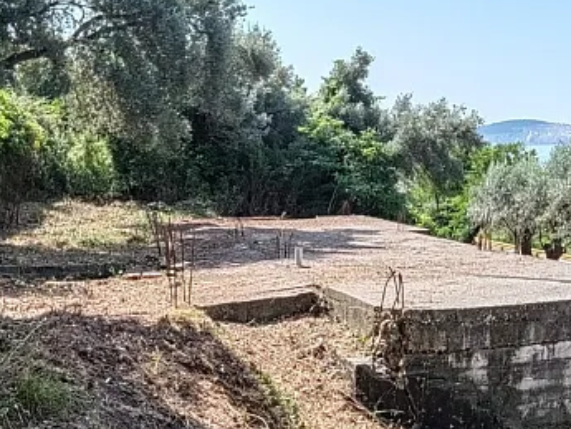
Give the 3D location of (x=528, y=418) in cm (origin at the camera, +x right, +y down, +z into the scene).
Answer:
(158, 133, 459)

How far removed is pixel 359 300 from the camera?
4.69 meters

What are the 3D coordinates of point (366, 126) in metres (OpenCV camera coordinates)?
(2.32, -2.51, 20.65)

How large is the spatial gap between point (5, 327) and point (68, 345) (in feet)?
1.05

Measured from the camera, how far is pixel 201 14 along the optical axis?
12.8m

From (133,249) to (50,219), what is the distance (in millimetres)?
3177

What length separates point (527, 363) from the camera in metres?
4.60

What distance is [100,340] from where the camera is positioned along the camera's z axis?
3451 mm

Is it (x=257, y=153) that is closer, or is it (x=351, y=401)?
(x=351, y=401)

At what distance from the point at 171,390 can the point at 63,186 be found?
12546 millimetres

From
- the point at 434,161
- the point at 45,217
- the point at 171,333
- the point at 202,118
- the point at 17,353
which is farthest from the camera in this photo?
the point at 434,161

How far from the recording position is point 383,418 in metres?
4.22

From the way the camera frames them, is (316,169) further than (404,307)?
Yes

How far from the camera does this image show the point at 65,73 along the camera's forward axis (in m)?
12.2

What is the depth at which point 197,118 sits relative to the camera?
1692 cm

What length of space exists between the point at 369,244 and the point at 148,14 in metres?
5.50

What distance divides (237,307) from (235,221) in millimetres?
6877

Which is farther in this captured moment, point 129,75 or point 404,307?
point 129,75

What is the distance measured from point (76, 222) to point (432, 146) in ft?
41.3

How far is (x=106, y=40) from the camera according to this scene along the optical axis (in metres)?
11.5

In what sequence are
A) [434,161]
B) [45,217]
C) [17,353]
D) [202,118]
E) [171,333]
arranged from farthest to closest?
1. [434,161]
2. [202,118]
3. [45,217]
4. [171,333]
5. [17,353]

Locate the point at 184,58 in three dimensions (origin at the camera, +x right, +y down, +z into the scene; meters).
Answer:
(-1.71, -2.61, 11.92)

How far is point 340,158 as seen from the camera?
1810 cm
